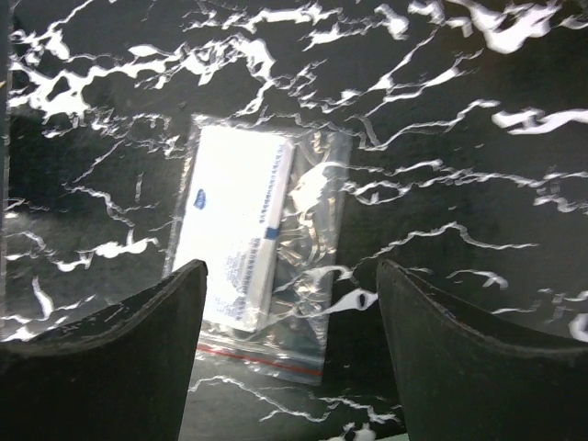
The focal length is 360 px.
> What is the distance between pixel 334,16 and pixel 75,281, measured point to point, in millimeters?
206 millimeters
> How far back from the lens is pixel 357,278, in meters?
0.184 meters
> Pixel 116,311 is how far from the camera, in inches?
3.6 inches
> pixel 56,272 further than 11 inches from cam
No
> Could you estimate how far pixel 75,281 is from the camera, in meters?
0.197 meters
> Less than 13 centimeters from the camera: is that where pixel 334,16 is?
No
